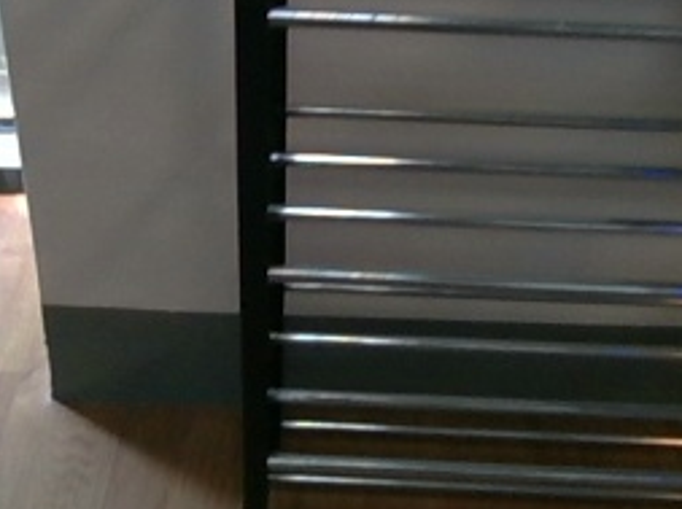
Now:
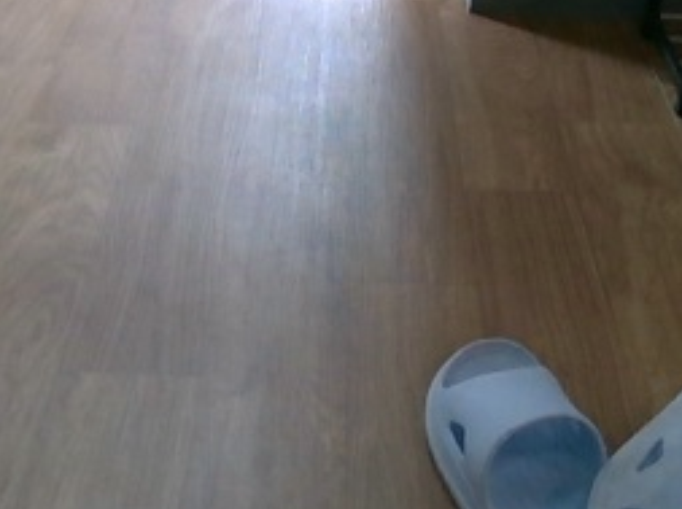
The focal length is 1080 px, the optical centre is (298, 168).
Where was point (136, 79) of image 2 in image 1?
hidden
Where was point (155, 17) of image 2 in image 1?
hidden
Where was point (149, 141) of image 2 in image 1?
hidden
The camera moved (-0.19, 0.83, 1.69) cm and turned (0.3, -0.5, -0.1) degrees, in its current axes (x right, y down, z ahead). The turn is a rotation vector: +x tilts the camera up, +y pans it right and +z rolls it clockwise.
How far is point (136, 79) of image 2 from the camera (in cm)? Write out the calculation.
Same point in image 1: hidden, so can't triangulate
Depth ≈ 115.8 cm
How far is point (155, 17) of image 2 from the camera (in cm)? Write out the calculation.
Same point in image 1: hidden, so can't triangulate
Depth ≈ 129.5 cm
